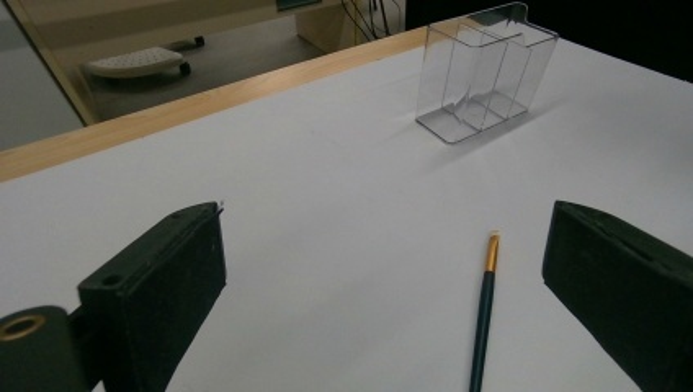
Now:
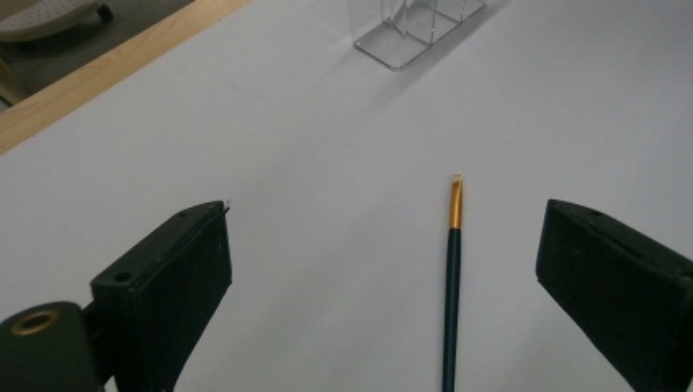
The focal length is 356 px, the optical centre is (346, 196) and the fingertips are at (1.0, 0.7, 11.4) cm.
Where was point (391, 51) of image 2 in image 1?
[447, 129]
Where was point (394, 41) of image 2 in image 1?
[451, 123]
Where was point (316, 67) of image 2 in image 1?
[382, 130]
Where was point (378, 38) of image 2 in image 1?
[437, 118]
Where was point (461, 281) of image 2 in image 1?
[492, 316]
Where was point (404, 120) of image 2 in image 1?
[452, 182]
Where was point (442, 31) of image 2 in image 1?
[490, 123]
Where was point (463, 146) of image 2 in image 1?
[501, 210]
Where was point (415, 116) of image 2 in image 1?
[462, 181]
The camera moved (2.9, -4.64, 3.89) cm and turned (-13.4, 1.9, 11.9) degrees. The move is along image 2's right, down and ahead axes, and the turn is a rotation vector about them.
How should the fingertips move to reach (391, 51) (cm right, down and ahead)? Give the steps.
Match in image 1: (447, 129)
Lens distortion: small
Without the rotation = (447, 129) rotated by (13.4, -1.9, -11.9) degrees = (416, 18)
Disparity in y = 18 − 51 = -33 px
Pixels from centre = 18 − 196 = -178 px
Depth = (focal length × move down − pixels from centre × move ahead) / disparity = (356 × (-4.64) − (-178) × 3.89) / (-33) = (-1651.84 − (-692.42)) / (-33) = -959.42 / (-33) = 29.1 cm
Right of the camera = (x − centre x) × depth / focal length = (391 − 346) × 29.1 / 356 = 3.7 cm
Down from the camera = (y − centre y) × depth / focal length = (51 − 196) × 29.1 / 356 = -11.9 cm
Offset = (right, down, depth) − fingertips = (3.7, -11.9, 29.1) − (1.0, 0.7, 11.4) = (2.7, -12.6, 17.7) cm
Between the fingers? no
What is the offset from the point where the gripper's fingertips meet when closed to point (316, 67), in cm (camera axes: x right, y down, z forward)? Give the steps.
Match in image 1: (382, 130)
Lens distortion: small
Without the rotation = (382, 130) rotated by (13.4, -1.9, -11.9) degrees = (348, 34)
Disparity in y = 34 − 67 = -33 px
Pixels from centre = 34 − 196 = -162 px
Depth = (focal length × move down − pixels from centre × move ahead) / disparity = (356 × (-4.64) − (-162) × 3.89) / (-33) = (-1651.84 − (-630.18)) / (-33) = -1021.66 / (-33) = 31.0 cm
Right of the camera = (x − centre x) × depth / focal length = (316 − 346) × 31.0 / 356 = -2.6 cm
Down from the camera = (y − centre y) × depth / focal length = (67 − 196) × 31.0 / 356 = -11.2 cm
Offset = (right, down, depth) − fingertips = (-2.6, -11.2, 31.0) − (1.0, 0.7, 11.4) = (-3.6, -11.9, 19.6) cm
Between the fingers? no
